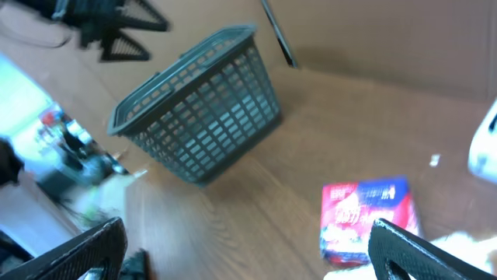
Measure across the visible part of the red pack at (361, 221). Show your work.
Real size ≈ 13.3 cm
Edges: (321, 226), (416, 216)
Size in pixels = √((416 − 321)² + (226 − 216)²) = 96 px
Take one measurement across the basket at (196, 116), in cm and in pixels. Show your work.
Real size ≈ 34.9 cm
Edges: (148, 152), (263, 66)
Size in pixels = √((263 − 148)² + (152 − 66)²) = 144 px
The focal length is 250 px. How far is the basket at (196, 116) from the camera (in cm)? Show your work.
Distance from the camera = focal length × real size / size in pixels = 250 × 34.9 / 144 = 60.6 cm
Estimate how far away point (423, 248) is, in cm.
6.8
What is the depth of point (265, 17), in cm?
100.6
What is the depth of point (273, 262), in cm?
44.9
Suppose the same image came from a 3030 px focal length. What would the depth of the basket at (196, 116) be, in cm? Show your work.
Distance from the camera = focal length × real size / size in pixels = 3030 × 34.9 / 144 = 734.4 cm
